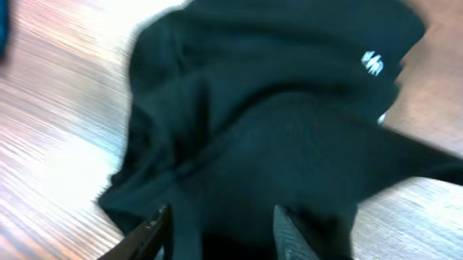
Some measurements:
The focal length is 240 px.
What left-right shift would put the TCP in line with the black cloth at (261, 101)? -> 2.2 centimetres to the right.
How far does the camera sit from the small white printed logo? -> Around 13.9 centimetres.
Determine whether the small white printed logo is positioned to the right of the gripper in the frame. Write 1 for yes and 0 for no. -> 1
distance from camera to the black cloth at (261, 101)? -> Around 16.0 centimetres.
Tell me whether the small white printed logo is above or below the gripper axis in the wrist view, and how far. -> 5.0 centimetres up.
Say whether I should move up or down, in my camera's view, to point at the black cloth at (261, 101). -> Up.
